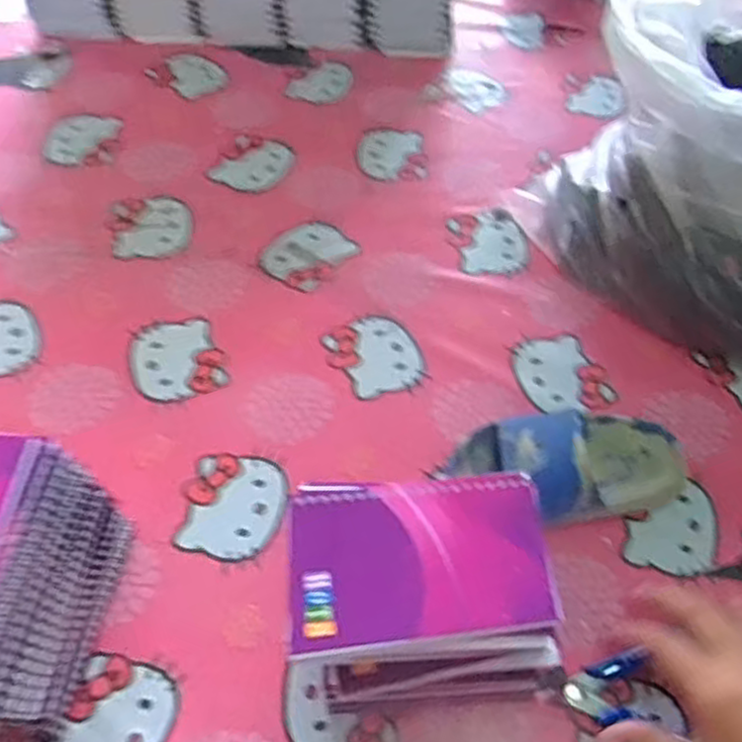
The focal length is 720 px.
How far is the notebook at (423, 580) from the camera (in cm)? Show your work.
Opposite edges: (288, 576), (549, 560)
True size: about 13.4 cm
Apparent size = sqrt((549 - 288)^2 + (576 - 560)^2) = 261 px
Depth = focal length * true size / apparent size = 720 * 13.4 / 261 = 37.0 cm
